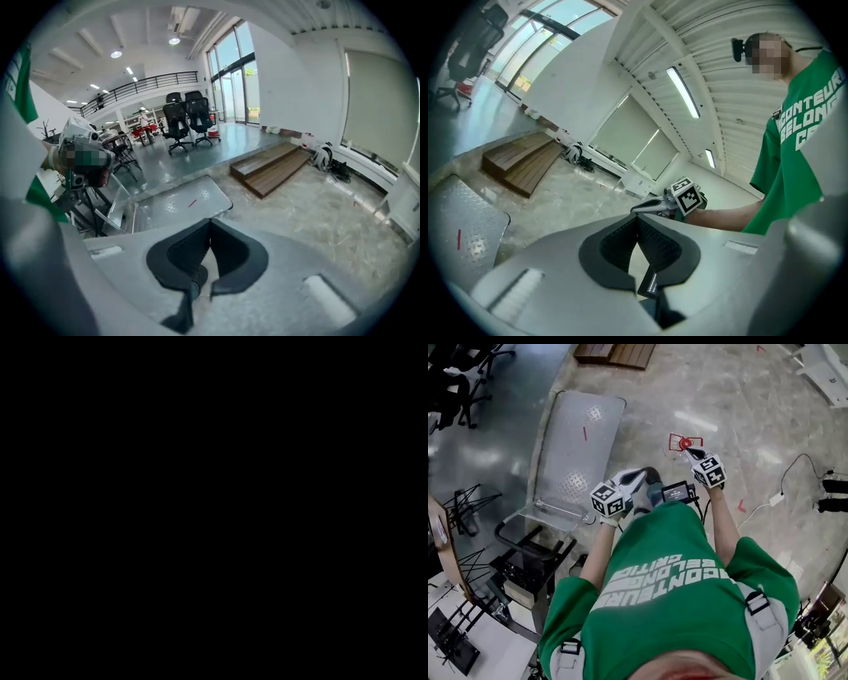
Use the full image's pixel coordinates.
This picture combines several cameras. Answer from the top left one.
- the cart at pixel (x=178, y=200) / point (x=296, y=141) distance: 2.94m
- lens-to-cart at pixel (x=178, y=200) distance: 1.08m
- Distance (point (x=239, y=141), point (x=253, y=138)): 0.40m
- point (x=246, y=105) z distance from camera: 3.52m
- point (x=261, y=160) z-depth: 1.53m
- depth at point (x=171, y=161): 1.78m
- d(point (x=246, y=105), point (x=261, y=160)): 3.27m
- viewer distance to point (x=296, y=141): 2.02m
